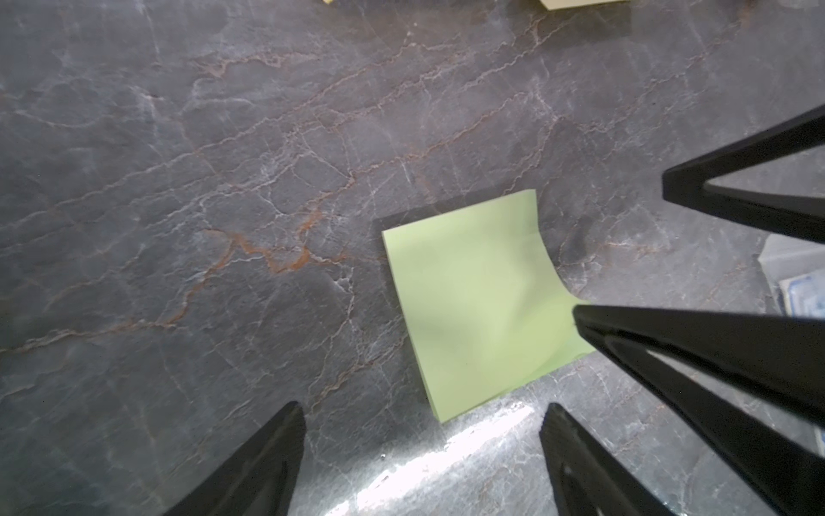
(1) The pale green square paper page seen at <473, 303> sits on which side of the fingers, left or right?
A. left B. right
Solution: B
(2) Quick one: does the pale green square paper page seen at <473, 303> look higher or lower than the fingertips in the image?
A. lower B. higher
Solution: B
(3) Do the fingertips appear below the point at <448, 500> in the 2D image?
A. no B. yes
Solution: A
